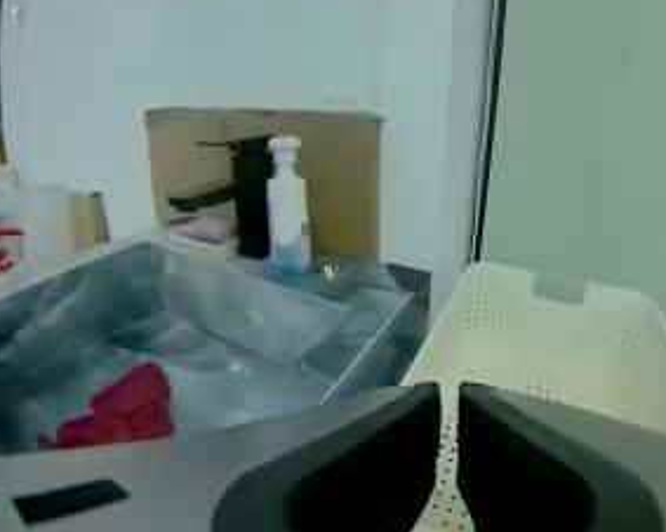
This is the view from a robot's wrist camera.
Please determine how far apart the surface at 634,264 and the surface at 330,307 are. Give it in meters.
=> 0.554 meters
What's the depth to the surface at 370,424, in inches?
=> 3.5 inches
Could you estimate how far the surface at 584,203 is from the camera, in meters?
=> 0.512 meters
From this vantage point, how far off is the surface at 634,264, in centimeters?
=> 49.8 centimeters
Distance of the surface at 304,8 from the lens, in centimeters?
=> 48.6 centimeters
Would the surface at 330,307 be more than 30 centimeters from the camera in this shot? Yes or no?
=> yes
